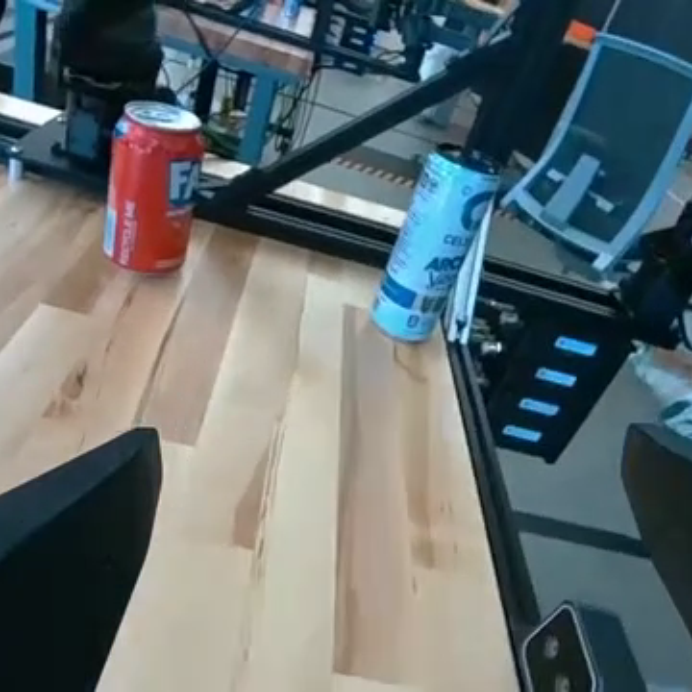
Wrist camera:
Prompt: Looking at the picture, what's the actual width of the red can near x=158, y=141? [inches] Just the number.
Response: 2.5

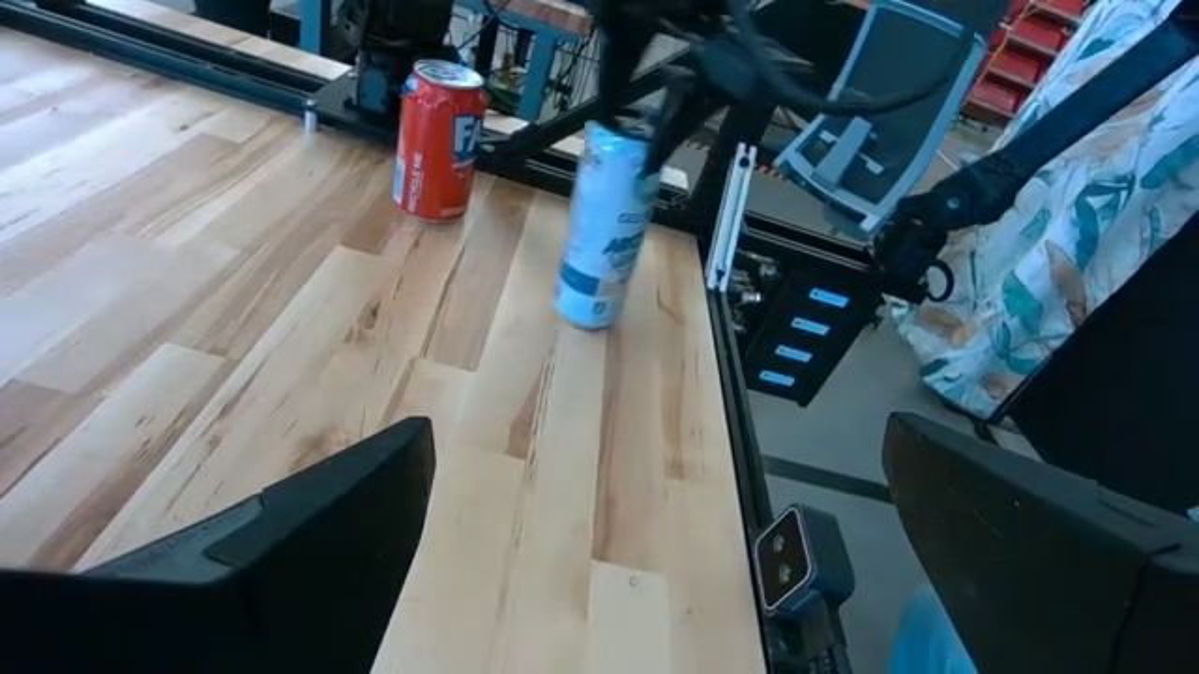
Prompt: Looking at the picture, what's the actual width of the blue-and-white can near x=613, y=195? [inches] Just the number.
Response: 2.1

